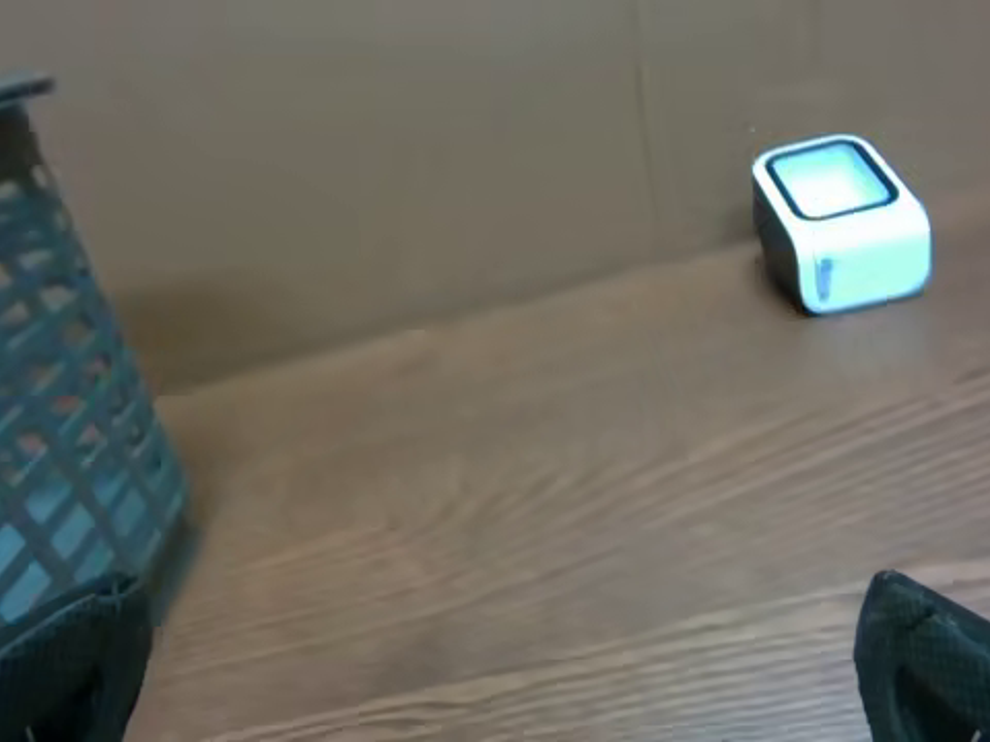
What's the approach-axis offset to the grey basket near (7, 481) from the fingertips (millimeters)? No need to be exact.
About 157 millimeters
How far do I shift left or right to line up with the grey basket (millimeters)? No need to be exact.
204 millimeters left
